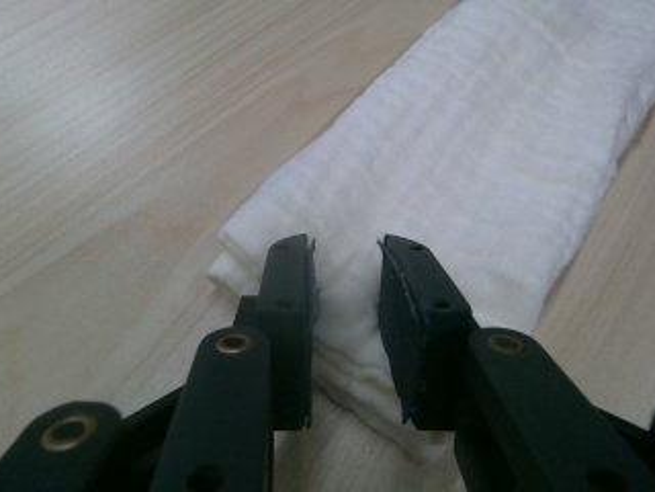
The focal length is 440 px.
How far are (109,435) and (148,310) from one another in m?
0.06

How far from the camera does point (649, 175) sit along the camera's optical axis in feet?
0.49

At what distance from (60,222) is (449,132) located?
0.13 meters

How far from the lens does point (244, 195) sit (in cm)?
13.0

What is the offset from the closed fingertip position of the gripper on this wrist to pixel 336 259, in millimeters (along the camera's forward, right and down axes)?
(2, -2, -3)

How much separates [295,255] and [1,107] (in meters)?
0.13

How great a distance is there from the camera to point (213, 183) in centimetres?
13.9

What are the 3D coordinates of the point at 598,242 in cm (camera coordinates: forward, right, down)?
(13.4, 7.9, -0.1)

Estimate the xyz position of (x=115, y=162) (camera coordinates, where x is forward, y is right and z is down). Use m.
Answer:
(0.141, -0.069, -0.027)

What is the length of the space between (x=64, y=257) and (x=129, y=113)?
0.194 feet

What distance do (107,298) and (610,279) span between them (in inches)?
5.48

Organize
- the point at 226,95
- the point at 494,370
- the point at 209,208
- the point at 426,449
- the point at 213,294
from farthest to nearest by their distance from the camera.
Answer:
the point at 226,95 > the point at 209,208 > the point at 213,294 > the point at 426,449 > the point at 494,370

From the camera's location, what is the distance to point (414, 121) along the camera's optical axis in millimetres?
163

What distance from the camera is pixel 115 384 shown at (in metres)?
0.10

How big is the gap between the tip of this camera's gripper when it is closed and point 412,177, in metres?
0.05

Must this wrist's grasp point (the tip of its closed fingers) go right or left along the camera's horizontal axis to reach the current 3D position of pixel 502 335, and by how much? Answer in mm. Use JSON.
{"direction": "right", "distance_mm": 25}

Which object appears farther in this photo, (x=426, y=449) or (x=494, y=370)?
(x=426, y=449)

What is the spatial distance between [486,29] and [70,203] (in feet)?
0.57

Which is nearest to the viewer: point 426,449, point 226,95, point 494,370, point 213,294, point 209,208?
point 494,370

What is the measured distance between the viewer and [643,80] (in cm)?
17.9

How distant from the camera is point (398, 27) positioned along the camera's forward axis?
18.6 cm

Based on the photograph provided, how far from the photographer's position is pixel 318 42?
179 millimetres

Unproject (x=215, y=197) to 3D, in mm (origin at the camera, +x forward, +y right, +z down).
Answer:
(136, -35, -15)

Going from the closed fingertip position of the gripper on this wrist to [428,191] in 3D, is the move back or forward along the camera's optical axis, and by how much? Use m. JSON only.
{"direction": "forward", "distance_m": 0.029}

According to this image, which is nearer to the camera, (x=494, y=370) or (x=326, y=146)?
(x=494, y=370)

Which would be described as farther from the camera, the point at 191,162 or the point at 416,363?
the point at 191,162

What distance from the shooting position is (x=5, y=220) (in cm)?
12.7
